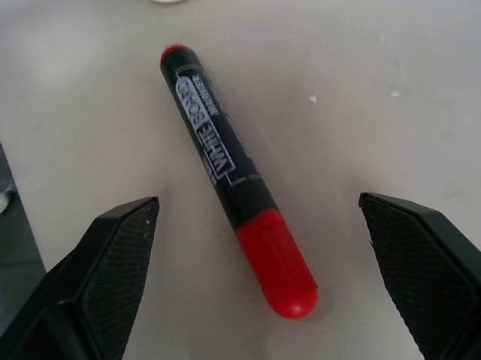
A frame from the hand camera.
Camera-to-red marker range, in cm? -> Approximately 11 cm.
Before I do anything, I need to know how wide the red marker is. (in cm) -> It measures about 2 cm.
